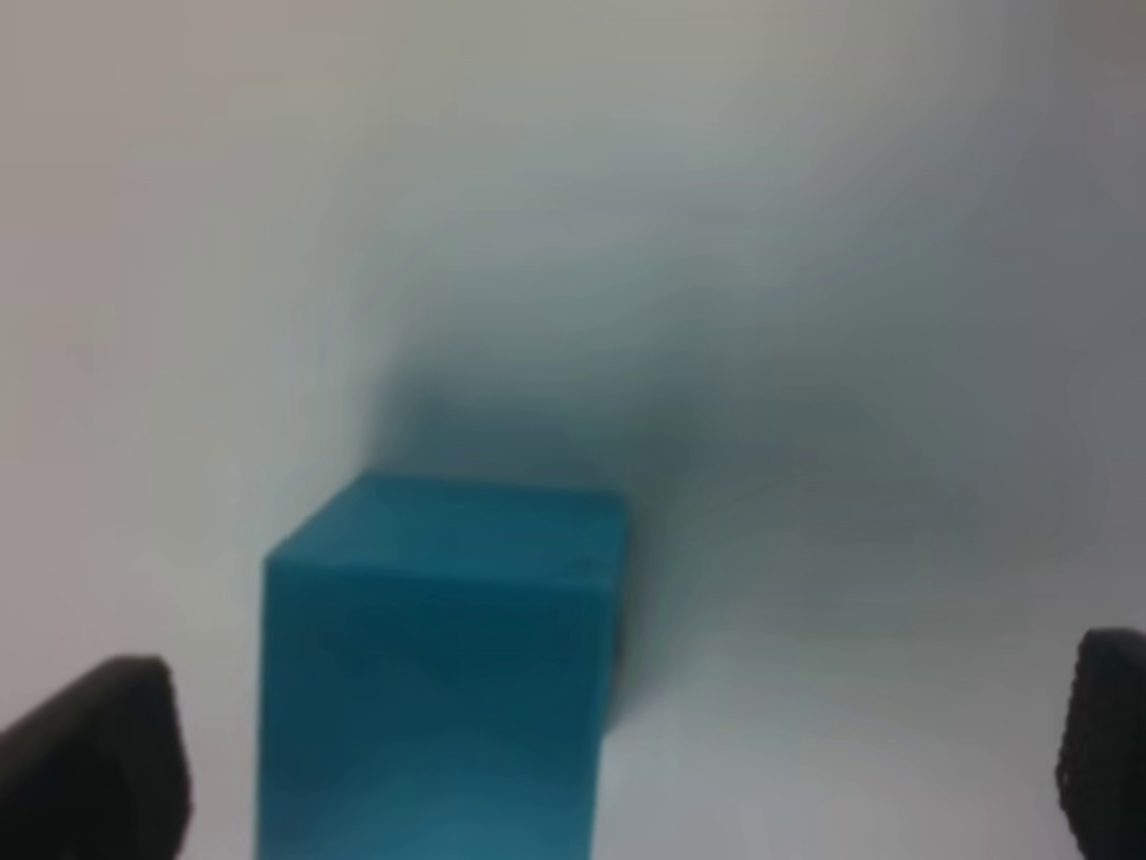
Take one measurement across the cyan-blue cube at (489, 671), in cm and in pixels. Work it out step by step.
Real size ~ 3.9 cm
Opposite edges: (262, 666), (613, 674)
Apparent size = sqrt((613 - 262)**2 + (674 - 666)**2) = 351 px
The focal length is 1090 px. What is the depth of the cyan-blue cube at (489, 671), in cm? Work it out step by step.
Depth = focal length * real size / apparent size = 1090 * 3.9 / 351 = 12.1 cm
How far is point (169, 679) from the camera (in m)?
0.118
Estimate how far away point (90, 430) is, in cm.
16.4
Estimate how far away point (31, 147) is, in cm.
15.8
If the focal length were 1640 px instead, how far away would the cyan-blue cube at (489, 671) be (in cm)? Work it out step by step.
Depth = focal length * real size / apparent size = 1640 * 3.9 / 351 = 18.2 cm
